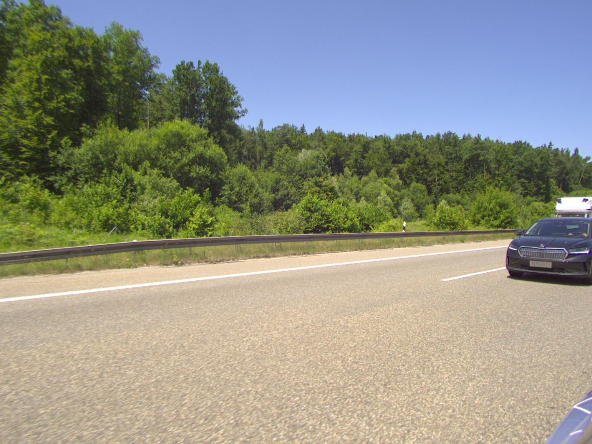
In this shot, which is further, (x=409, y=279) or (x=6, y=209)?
(x=6, y=209)

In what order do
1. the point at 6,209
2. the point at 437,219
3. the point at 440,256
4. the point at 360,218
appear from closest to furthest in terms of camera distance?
the point at 440,256 → the point at 6,209 → the point at 437,219 → the point at 360,218

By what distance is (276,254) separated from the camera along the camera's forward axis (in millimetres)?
15326

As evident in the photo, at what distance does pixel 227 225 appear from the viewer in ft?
102

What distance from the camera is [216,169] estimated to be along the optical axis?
4320 cm

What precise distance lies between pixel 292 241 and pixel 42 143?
33361mm

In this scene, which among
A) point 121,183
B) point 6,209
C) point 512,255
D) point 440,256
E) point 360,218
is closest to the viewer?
point 512,255

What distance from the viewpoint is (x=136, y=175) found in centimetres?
3556

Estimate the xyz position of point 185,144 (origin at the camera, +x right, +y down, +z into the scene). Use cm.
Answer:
(-1247, -835, 4246)

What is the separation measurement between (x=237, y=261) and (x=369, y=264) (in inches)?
178

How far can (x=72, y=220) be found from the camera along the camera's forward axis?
23.0 metres

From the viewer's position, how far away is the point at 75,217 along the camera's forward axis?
75.7 feet

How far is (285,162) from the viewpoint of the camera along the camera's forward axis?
58.5 metres

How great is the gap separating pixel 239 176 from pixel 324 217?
82.1 ft

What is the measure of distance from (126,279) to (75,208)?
19.2m

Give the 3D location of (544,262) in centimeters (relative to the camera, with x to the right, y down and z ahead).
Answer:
(607, 96, 962)

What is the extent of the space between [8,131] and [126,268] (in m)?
35.8

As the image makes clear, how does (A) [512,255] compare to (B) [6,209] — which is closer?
(A) [512,255]

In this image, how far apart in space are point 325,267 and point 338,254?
475cm

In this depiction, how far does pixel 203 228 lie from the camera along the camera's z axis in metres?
27.6

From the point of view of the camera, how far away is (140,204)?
1138 inches

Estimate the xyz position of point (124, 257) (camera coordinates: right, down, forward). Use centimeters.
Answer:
(-535, 108, 1167)

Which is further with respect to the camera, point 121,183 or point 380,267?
point 121,183
